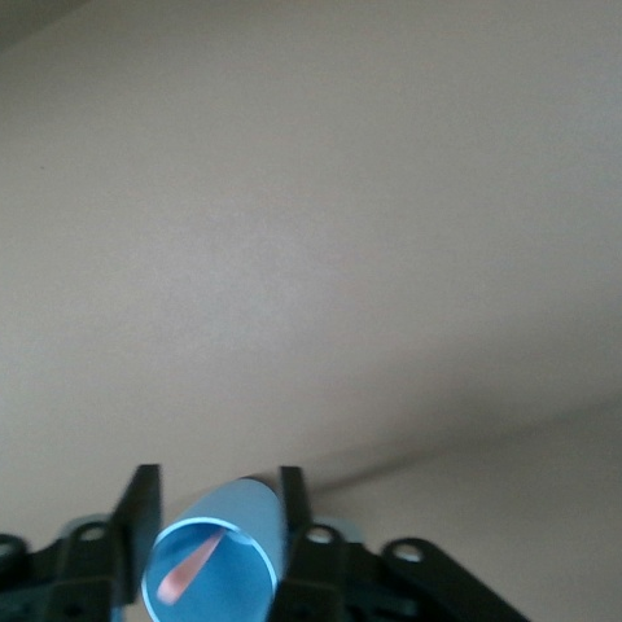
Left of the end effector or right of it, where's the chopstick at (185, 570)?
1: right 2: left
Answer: 2
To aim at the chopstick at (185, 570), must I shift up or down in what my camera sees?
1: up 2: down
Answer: 2
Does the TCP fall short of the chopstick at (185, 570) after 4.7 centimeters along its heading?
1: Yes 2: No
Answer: 1
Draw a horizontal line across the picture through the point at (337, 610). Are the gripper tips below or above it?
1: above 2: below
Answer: 1
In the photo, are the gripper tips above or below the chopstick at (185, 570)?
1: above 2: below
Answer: 1
